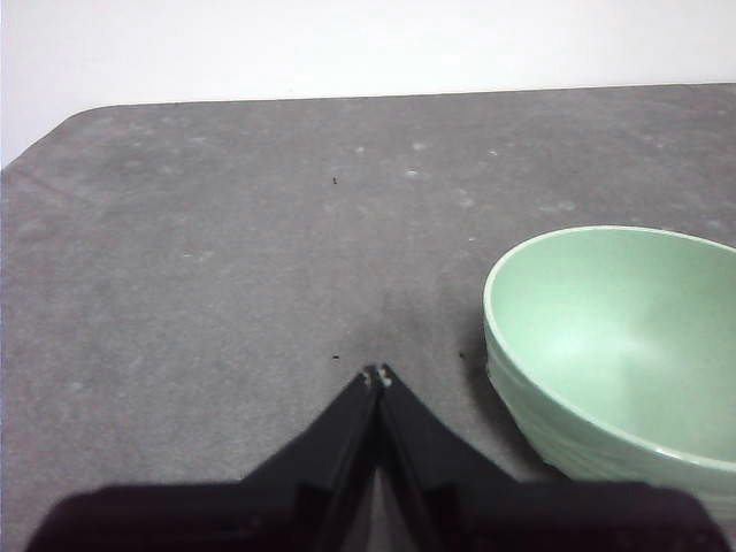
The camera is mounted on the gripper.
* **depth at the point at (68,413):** 277 millimeters.
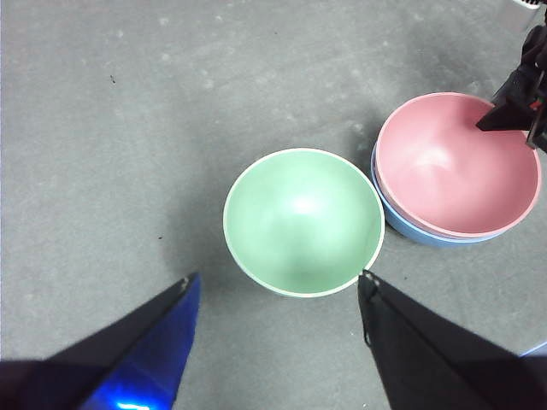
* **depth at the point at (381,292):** 111 millimeters.
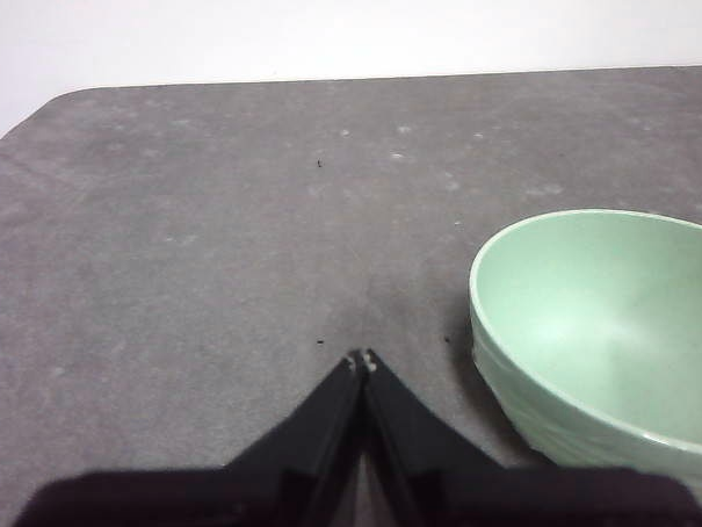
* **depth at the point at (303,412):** 97 millimeters.
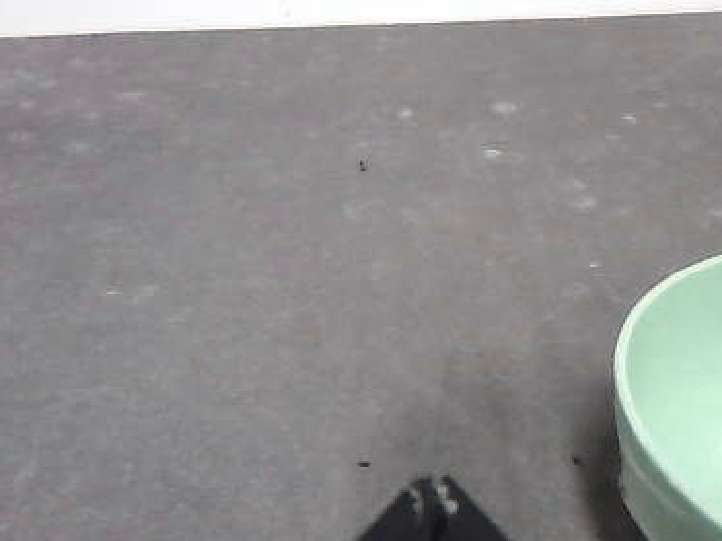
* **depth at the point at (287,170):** 523 millimeters.
